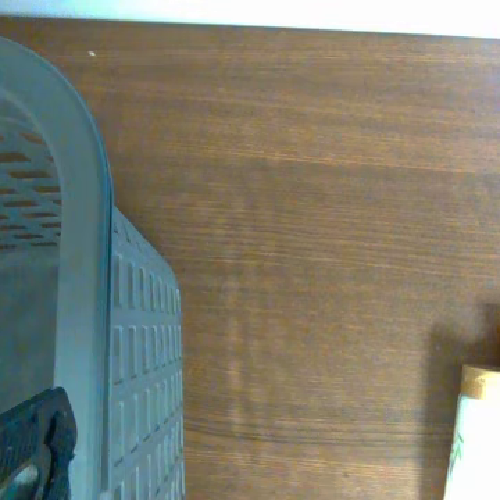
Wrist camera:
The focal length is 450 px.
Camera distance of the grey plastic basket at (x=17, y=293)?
0.431 metres

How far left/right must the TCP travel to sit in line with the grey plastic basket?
0.271 metres to the left

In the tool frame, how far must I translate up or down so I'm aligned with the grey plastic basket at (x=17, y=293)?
0.154 metres down

